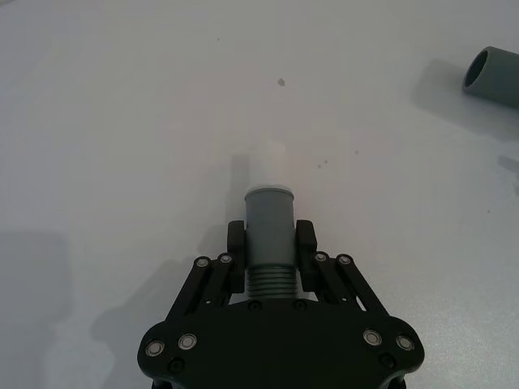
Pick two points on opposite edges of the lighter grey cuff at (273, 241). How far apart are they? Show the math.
Physical size ~ 2.2 cm
Edges: (247, 242), (294, 241)
Size in pixels = sqrt((294 - 247)**2 + (242 - 241)**2) = 47 px
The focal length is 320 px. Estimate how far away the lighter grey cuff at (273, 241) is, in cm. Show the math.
Distance from the camera = focal length * physical size / size in pixels = 320 * 2.2 / 47 = 15.0 cm
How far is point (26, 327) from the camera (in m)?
0.135
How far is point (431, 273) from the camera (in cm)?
17.1
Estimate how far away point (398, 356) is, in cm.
9.0
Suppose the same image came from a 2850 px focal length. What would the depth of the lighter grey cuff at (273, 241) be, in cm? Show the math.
Distance from the camera = focal length * physical size / size in pixels = 2850 * 2.2 / 47 = 133.4 cm
